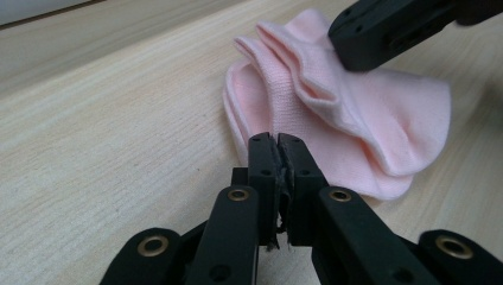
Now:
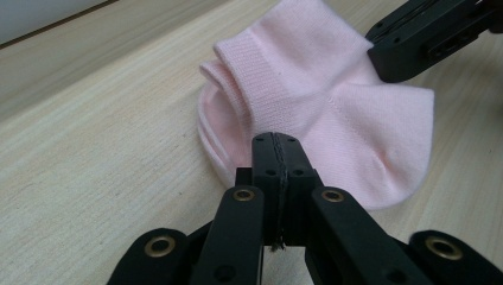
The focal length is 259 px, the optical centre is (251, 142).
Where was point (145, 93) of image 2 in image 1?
[168, 73]
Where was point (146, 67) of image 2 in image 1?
[170, 49]
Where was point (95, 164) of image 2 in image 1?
[115, 134]
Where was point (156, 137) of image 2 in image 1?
[176, 114]
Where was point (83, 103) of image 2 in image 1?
[107, 77]
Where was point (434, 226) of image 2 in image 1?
[451, 223]
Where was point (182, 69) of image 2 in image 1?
[204, 55]
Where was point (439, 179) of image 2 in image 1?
[455, 179]
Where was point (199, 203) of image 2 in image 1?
[217, 180]
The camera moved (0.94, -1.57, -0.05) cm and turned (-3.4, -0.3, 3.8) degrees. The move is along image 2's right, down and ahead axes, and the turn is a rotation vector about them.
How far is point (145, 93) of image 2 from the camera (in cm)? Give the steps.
Match in image 1: (168, 73)
Lens distortion: small
Corrected for the turn = (168, 73) rotated by (3.4, 0.3, -3.8) degrees = (163, 62)
Shift in y = 62 - 93 = -31 px
Pixels from centre = 62 - 142 = -80 px
Depth = (focal length · move down - pixels from centre · move ahead) / shift = (259 · (-1.57) - (-80) · (-0.05)) / (-31) = (-406.63 - 4) / (-31) = -410.63 / (-31) = 13.2 cm
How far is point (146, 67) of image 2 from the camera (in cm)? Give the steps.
Match in image 1: (170, 49)
Lens distortion: small
Corrected for the turn = (170, 49) rotated by (3.4, 0.3, -3.8) degrees = (163, 37)
Shift in y = 37 - 67 = -30 px
Pixels from centre = 37 - 142 = -105 px
Depth = (focal length · move down - pixels from centre · move ahead) / shift = (259 · (-1.57) - (-105) · (-0.05)) / (-30) = (-406.63 - 5.25) / (-30) = -411.88 / (-30) = 13.7 cm
